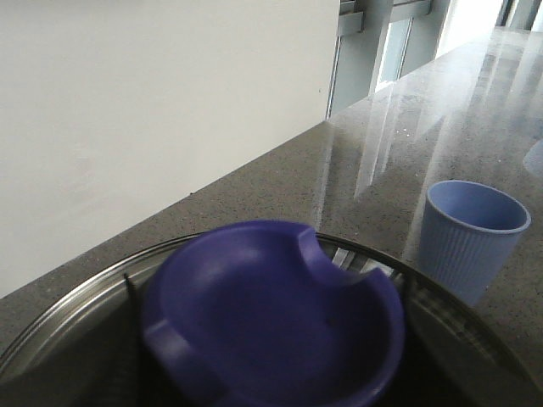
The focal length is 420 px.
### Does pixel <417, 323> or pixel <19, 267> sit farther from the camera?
pixel <19, 267>

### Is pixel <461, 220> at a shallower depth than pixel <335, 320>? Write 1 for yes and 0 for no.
0

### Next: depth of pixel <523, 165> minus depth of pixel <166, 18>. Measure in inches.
around 10.7 inches

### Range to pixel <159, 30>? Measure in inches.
around 16.3 inches

